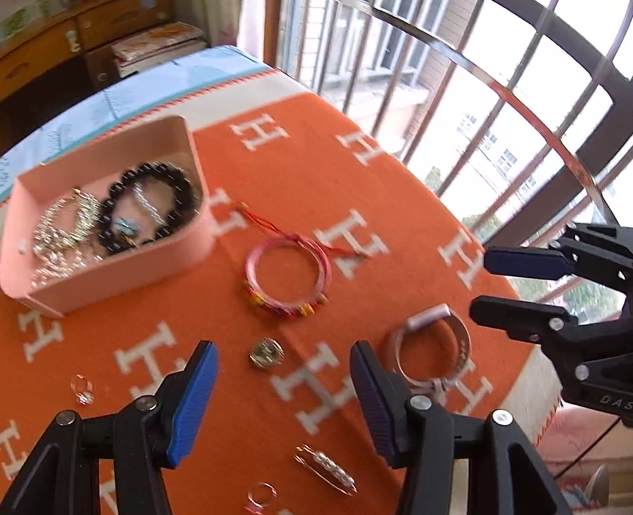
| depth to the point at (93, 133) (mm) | 244 |
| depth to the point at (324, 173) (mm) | 258 |
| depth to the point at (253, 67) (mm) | 340 |
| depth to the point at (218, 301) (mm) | 189 |
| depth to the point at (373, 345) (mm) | 195 |
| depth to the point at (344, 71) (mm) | 1234 |
